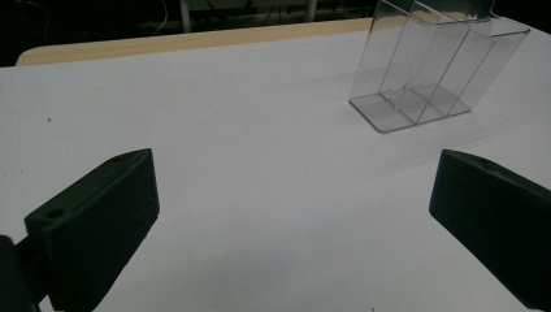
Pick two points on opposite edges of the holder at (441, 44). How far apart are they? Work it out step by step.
True span ≈ 13.4 cm
Opposite edges: (359, 66), (503, 66)
Span in pixels = 503 - 359 = 144 px
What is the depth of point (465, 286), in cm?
17.3
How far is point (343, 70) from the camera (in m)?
0.350
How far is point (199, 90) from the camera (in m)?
0.298
